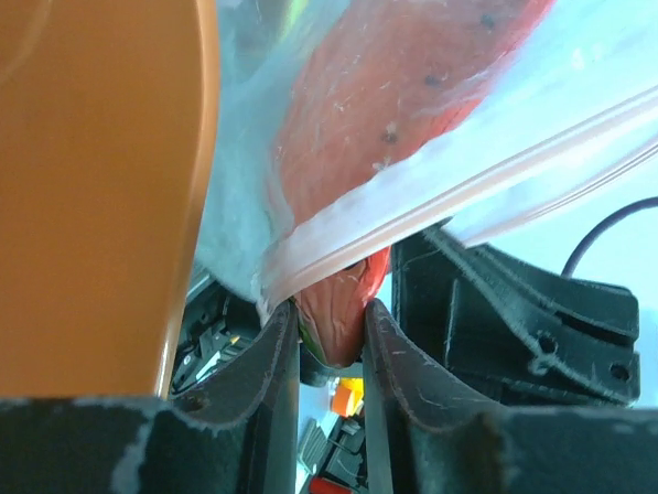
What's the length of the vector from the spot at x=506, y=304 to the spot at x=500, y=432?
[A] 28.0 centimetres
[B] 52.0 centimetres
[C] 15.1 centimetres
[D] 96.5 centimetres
[C] 15.1 centimetres

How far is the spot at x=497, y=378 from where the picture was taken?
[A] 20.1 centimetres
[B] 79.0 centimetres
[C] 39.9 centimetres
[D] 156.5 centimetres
[A] 20.1 centimetres

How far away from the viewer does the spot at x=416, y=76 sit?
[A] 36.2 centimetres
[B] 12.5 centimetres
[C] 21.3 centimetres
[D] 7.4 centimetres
[B] 12.5 centimetres

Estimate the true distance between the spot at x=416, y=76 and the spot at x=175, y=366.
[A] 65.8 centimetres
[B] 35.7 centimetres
[B] 35.7 centimetres

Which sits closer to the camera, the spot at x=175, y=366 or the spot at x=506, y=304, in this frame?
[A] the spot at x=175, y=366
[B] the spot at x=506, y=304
[B] the spot at x=506, y=304

